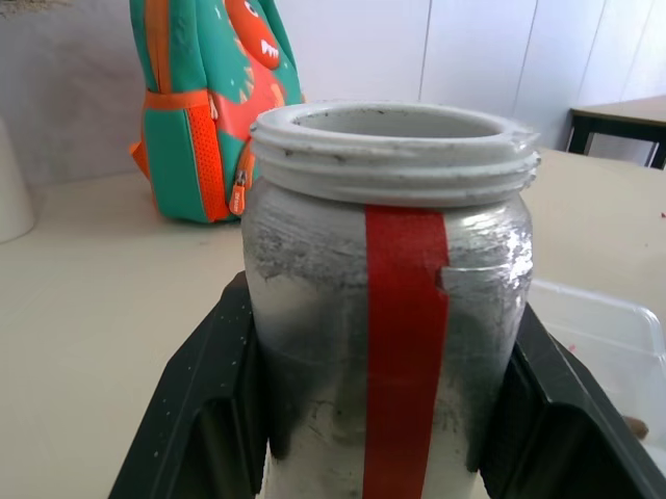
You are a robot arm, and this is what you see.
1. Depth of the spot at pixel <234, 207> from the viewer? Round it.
0.38 metres or so.
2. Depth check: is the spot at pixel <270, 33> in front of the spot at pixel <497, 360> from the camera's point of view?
no
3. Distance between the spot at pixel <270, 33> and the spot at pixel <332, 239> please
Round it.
Close to 0.45 metres.
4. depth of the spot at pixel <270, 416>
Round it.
The depth is 0.07 metres.
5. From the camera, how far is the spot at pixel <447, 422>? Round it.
The spot at pixel <447, 422> sits about 0.06 metres away.
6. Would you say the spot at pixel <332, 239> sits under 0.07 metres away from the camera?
yes
